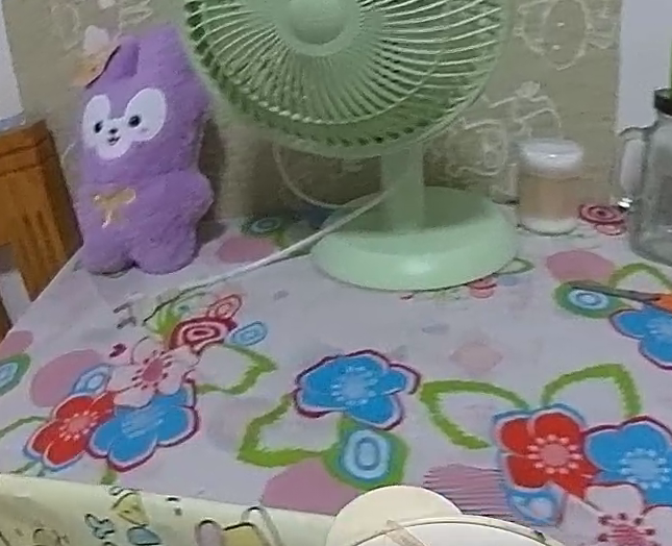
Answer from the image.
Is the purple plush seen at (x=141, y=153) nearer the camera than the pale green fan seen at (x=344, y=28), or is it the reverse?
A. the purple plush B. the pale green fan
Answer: B.
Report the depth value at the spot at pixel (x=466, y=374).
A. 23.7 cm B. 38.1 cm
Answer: B.
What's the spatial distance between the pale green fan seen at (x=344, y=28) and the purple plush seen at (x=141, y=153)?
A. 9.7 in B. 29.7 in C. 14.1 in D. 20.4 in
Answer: A.
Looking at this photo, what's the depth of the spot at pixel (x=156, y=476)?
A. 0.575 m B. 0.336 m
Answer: B.
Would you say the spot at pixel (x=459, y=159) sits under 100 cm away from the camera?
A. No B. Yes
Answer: B.
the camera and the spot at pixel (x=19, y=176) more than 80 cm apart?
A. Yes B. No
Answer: B.
